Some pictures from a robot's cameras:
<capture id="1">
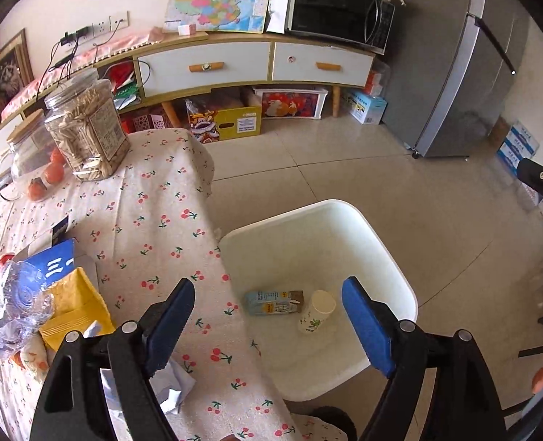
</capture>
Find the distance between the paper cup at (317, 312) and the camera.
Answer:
approx. 14.0 in
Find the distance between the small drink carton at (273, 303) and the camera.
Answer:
approx. 17.1 in
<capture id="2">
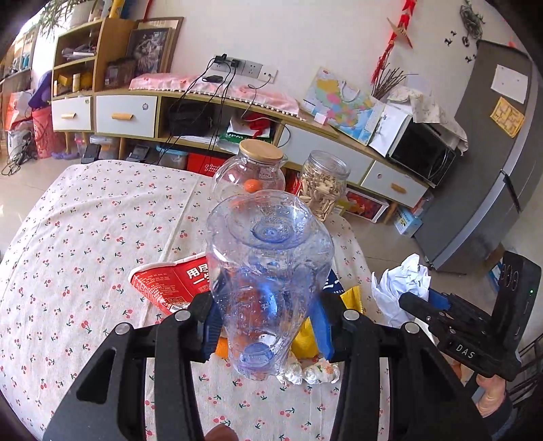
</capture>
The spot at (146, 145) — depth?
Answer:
approx. 33.0 in
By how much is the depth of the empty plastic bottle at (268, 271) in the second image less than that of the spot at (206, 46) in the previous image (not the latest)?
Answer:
19.1 in
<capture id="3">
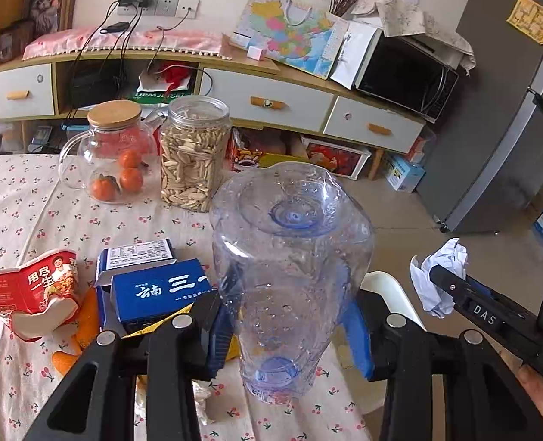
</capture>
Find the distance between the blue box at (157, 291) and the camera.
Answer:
approx. 9.8 in
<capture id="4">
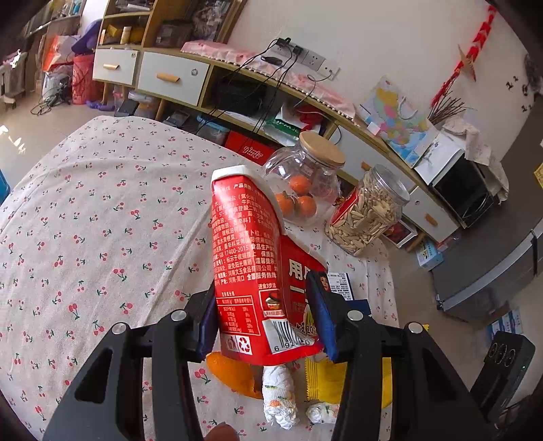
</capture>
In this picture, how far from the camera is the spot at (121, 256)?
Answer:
approx. 7.9 in
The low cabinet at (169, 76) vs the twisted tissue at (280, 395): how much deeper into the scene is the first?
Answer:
approx. 19.5 in
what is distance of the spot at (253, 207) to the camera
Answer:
approx. 3.4 in
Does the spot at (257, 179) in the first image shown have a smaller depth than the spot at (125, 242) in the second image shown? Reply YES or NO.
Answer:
NO
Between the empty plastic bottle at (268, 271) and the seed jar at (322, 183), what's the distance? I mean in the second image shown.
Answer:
approx. 12.5 in
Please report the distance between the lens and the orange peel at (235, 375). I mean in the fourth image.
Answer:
approx. 6.4 in
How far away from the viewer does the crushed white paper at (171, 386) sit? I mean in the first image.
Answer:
approx. 4.4 in
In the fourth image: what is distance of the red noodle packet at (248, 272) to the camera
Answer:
approx. 3.2 in
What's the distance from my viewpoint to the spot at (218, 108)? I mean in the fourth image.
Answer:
approx. 30.5 in
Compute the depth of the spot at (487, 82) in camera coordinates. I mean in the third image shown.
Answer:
approx. 30.0 in
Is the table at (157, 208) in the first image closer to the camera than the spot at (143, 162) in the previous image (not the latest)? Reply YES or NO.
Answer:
YES
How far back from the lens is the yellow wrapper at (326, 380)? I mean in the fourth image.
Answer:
approx. 7.1 in
